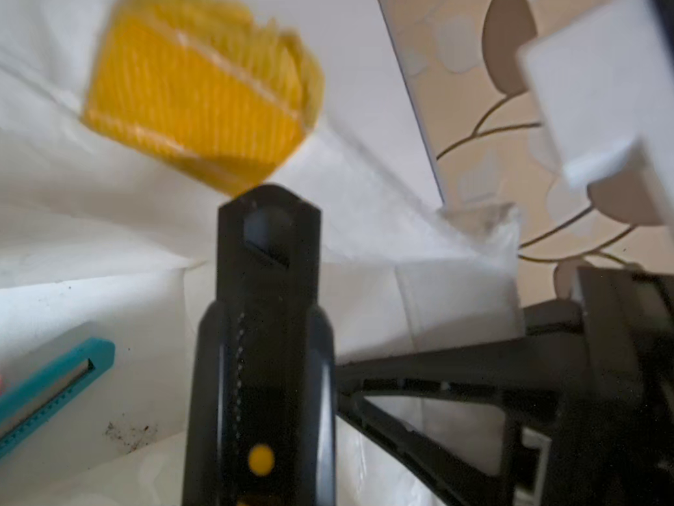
A string stretched from the black art knife near (259, 340) to point (120, 457) would measure 226mm.
The depth of point (385, 105) exceeds that of point (198, 132) by 411mm.
From where the picture was taken, the black art knife near (259, 340) is about 80mm away.
The z-distance from the camera to point (120, 457) is 242mm.
Point (450, 179) has a depth from the camera of 621mm.
